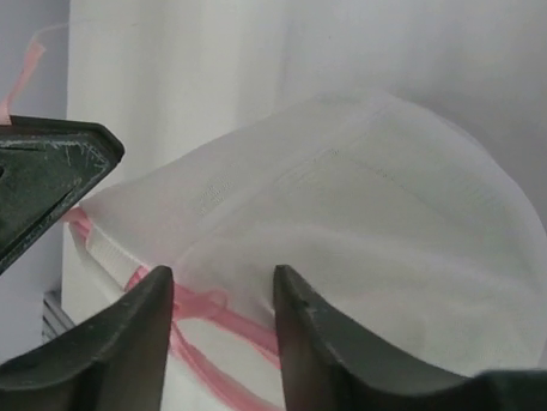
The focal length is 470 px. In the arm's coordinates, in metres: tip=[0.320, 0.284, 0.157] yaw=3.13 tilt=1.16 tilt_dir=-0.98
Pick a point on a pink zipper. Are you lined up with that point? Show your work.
Pink zipper: at (199, 308)
Going straight down, the gripper lands at: (222, 273)
Gap right in the image ≈ 0.004 m
Gap up in the image ≈ -0.009 m
Image right, in the arm's axes = (cos(yaw), sin(yaw)) = (cos(3.13), sin(3.13)) = (-1.000, 0.012)
Image up, in the arm's axes = (-sin(yaw), cos(yaw)) = (-0.012, -1.000)
Move = gap right × image right + gap up × image up = 0.004 × (-1.000, 0.012) + (-0.009) × (-0.012, -1.000) = (-0.004, 0.009) m
Goal = tip + move = (0.320, 0.284) + (-0.004, 0.009) = (0.316, 0.293) m
Distance to move = √((-0.004)² + 0.009²) = 0.010 m
Lined up (within 0.02 m)? 0.010 < 0.02, so yes
